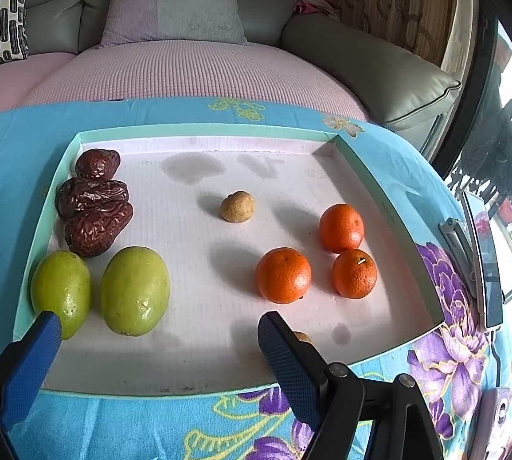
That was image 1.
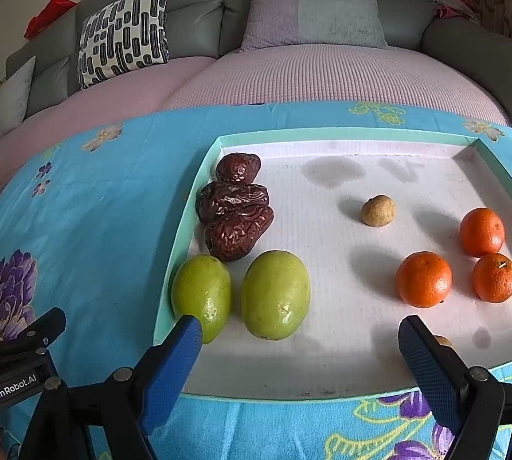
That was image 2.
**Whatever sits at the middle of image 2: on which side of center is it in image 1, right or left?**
Left

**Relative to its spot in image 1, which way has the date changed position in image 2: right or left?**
Right

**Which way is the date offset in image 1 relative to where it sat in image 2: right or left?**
Left

